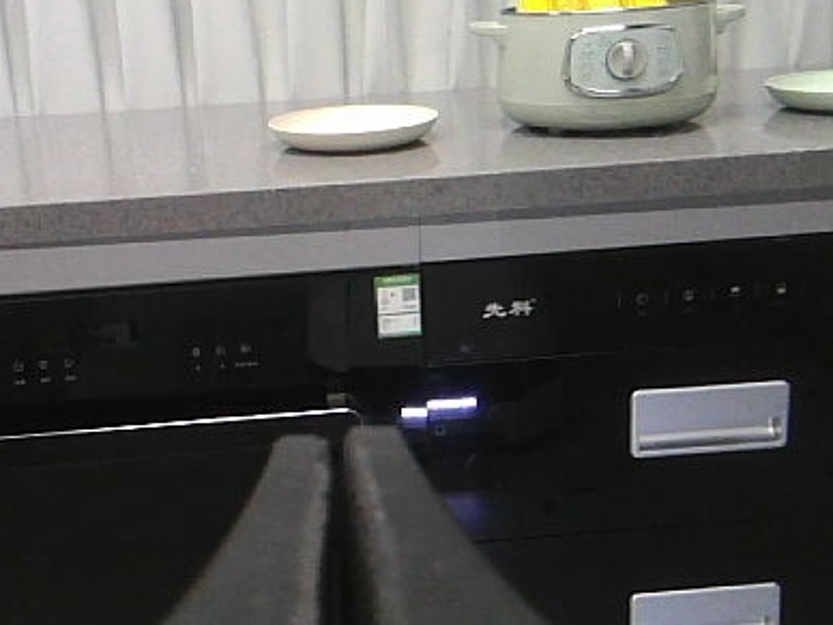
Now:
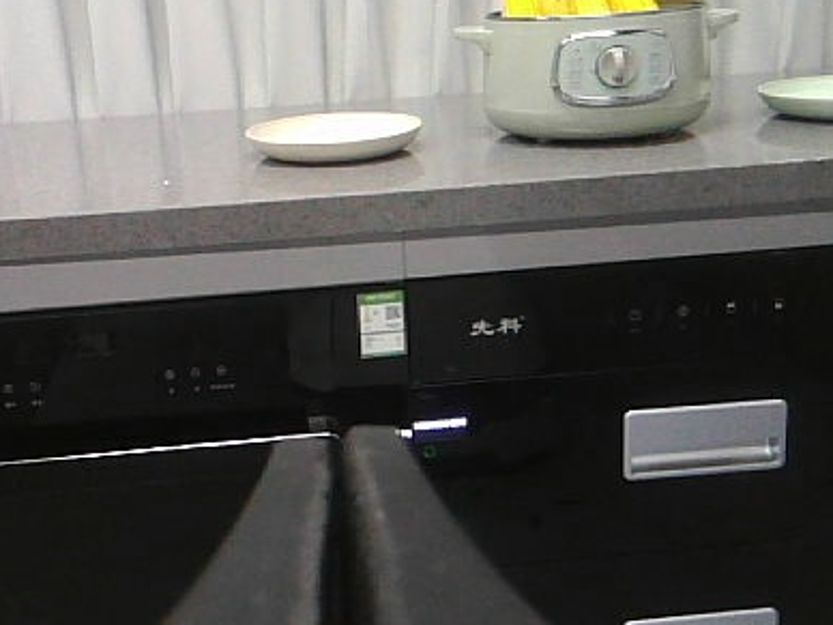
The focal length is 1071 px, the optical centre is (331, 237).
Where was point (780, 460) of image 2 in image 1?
[782, 440]
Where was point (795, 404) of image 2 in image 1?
[797, 385]
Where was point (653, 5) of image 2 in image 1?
[663, 1]
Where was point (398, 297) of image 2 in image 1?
[414, 280]
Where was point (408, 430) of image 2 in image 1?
[423, 409]
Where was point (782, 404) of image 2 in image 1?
[785, 385]
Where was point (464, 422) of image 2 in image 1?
[475, 402]
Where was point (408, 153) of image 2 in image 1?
[425, 143]
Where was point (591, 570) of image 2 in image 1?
[599, 544]
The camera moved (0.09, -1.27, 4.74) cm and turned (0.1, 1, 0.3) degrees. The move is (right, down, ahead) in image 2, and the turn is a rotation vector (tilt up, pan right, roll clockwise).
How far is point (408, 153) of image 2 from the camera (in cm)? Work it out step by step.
In image 1: (425, 143)
Lens distortion: small
Without the rotation = (425, 143) rotated by (-0.1, -1, -0.3) degrees = (406, 145)
Shift in y = 145 - 153 = -8 px, too small to triangulate
Depth ≈ 115.6 cm
